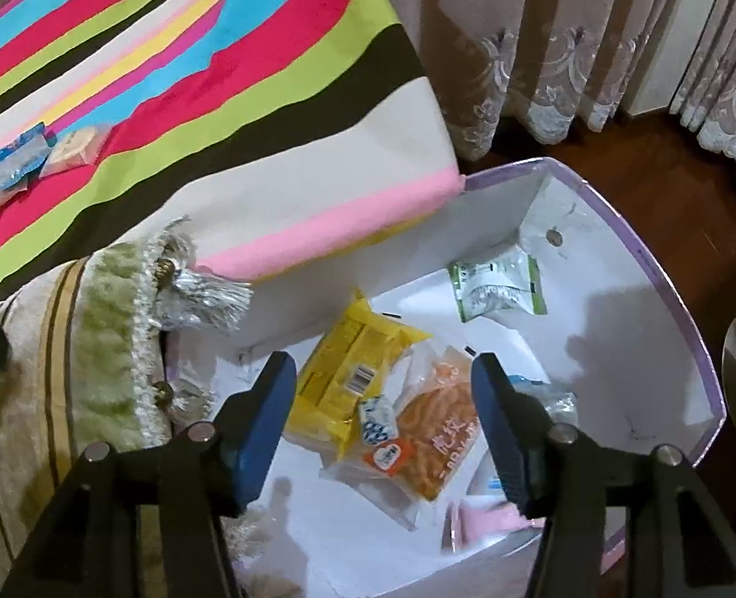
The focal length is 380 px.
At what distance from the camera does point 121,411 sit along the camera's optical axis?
128mm

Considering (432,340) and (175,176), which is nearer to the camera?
(175,176)

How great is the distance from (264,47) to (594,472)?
1.126 ft

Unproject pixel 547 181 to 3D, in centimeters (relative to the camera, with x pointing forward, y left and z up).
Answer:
(27.3, -14.5, 9.3)

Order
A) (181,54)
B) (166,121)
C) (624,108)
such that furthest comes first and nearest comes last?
(624,108)
(181,54)
(166,121)

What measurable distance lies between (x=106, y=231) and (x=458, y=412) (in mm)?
273

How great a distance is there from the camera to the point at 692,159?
1029mm

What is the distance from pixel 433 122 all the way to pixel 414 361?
166 mm

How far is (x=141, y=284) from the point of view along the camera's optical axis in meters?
0.16

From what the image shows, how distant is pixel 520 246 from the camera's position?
34.4 cm

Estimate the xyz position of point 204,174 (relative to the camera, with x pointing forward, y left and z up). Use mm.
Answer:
(223, 108, 80)

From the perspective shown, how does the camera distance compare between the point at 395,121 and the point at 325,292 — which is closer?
the point at 395,121

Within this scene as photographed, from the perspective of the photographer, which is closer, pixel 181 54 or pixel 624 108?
pixel 181 54

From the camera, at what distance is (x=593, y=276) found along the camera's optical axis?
0.28m

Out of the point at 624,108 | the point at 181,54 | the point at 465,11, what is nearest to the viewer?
the point at 181,54

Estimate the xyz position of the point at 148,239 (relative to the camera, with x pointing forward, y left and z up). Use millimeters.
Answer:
(187, 124, 31)

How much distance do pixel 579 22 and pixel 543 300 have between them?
2.404 feet

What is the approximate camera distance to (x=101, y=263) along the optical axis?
15.8 cm

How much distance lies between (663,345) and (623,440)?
0.11m

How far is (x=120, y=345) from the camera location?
14.1 centimetres

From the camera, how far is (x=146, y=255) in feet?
0.57

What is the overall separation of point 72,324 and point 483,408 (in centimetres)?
16.7

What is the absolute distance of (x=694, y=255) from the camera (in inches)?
34.19
